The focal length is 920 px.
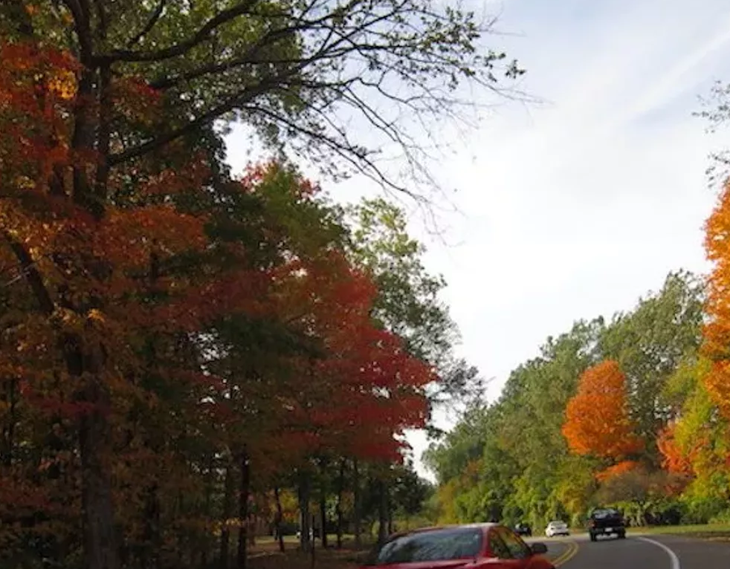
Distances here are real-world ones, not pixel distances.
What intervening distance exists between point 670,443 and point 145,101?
51538 millimetres

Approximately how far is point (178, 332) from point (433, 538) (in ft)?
41.8

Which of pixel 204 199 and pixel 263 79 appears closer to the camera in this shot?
pixel 263 79

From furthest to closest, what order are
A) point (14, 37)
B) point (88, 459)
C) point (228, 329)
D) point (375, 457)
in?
1. point (375, 457)
2. point (228, 329)
3. point (88, 459)
4. point (14, 37)

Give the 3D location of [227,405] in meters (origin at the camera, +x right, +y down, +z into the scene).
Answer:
(-3.41, 3.00, 22.82)

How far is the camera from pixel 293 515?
2610 inches

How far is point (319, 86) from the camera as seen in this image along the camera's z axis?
57.5ft

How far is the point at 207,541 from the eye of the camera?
27555mm

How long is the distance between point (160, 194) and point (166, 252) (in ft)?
5.52

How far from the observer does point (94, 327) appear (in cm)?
1663

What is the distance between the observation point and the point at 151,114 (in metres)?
18.9

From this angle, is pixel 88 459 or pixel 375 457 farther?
pixel 375 457

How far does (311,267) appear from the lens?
27.3 meters

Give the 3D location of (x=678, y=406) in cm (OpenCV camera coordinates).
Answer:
(2425, 948, 7282)

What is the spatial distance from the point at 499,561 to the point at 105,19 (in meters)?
12.7

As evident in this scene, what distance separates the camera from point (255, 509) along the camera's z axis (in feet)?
101

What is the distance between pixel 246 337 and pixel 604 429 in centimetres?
6281

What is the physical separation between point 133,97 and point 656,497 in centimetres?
6267

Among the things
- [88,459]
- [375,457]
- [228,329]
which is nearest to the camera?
[88,459]

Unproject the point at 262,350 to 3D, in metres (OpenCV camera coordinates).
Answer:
(-2.43, 1.57, 21.69)

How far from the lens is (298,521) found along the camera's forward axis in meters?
66.8

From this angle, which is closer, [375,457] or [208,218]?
[208,218]

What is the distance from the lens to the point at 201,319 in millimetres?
20506
